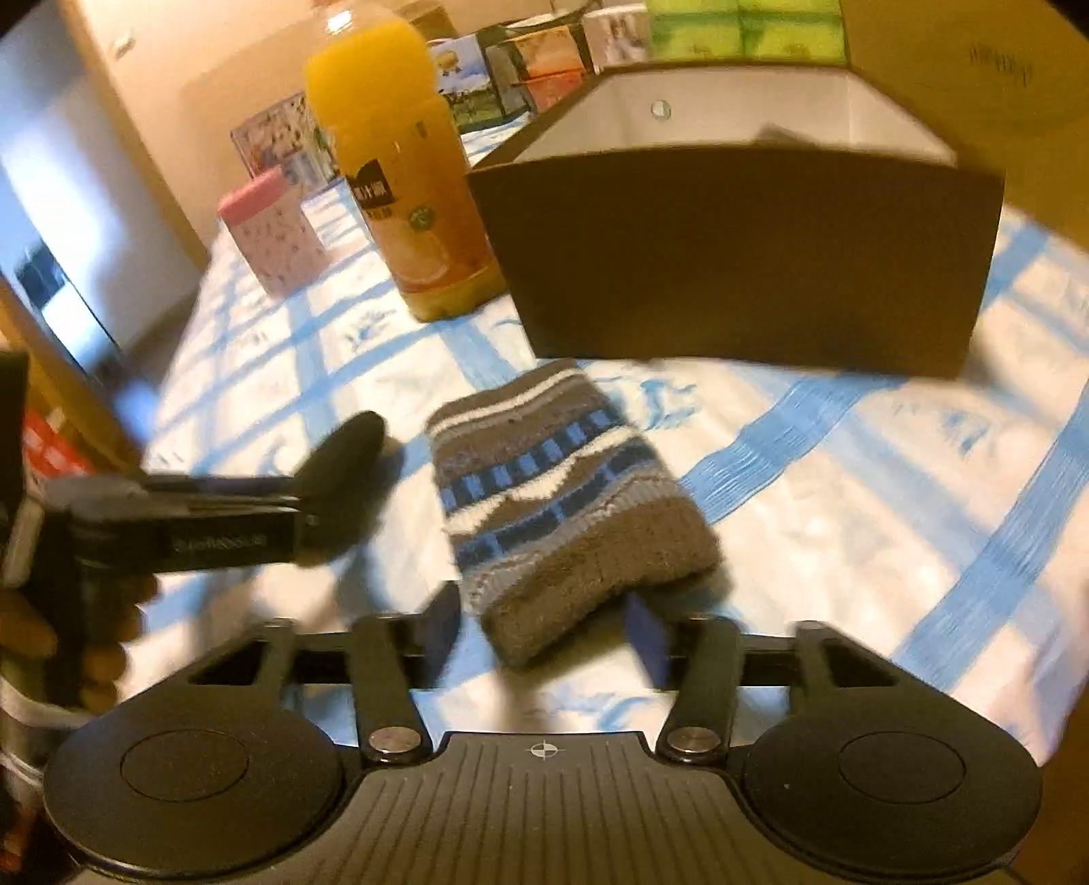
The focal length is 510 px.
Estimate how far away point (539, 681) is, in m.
0.175
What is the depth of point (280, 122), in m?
0.711
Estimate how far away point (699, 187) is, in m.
0.177
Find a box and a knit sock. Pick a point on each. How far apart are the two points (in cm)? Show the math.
Box: pixel (769, 213), depth ≈ 17.5 cm
Knit sock: pixel (565, 511), depth ≈ 18.2 cm
Difference in the image plane ≈ 14.7 cm
Depth difference = 18.2 - 17.5 = 0.7 cm
Distance = sqrt(difference in the image plane^2 + depth difference^2) = sqrt(14.7^2 + 0.7^2) = 14.7 cm
